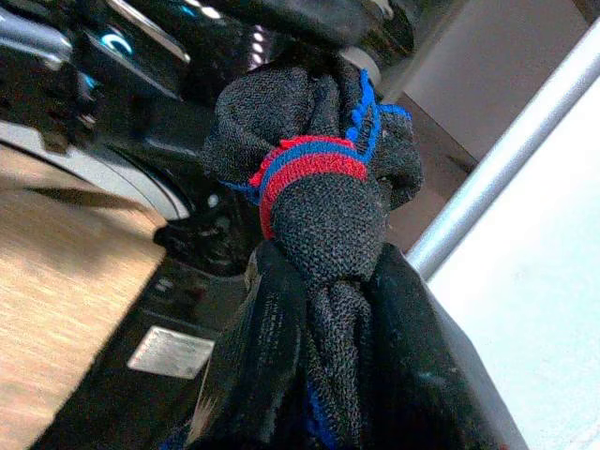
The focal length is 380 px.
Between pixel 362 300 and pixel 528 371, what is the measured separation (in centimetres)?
21.2

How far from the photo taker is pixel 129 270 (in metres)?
0.290

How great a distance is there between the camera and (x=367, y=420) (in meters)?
0.063

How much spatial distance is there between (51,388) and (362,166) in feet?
0.981

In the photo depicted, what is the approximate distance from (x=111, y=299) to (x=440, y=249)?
0.847 ft

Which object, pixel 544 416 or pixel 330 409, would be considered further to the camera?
pixel 544 416

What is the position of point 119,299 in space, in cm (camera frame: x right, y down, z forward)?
(-13.4, 5.9, 28.1)

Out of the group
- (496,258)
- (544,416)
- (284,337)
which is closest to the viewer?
(284,337)

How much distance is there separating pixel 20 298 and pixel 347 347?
0.885 feet

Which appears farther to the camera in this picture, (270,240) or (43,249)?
(43,249)

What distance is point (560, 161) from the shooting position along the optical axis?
278mm

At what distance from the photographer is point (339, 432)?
0.063 meters

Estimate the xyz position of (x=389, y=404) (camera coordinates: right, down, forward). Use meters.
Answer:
(0.014, 0.028, 0.058)

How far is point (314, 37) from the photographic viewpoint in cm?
11.7

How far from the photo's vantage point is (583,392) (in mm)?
201

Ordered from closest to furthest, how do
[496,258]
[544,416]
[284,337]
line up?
1. [284,337]
2. [544,416]
3. [496,258]

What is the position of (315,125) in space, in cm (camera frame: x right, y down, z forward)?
(0.4, -2.5, 10.0)

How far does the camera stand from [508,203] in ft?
0.959

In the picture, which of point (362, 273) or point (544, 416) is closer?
point (362, 273)

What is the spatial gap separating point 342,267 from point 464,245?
0.258m

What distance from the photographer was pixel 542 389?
0.215 metres

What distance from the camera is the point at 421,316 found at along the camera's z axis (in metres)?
0.064

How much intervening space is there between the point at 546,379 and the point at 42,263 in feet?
1.060
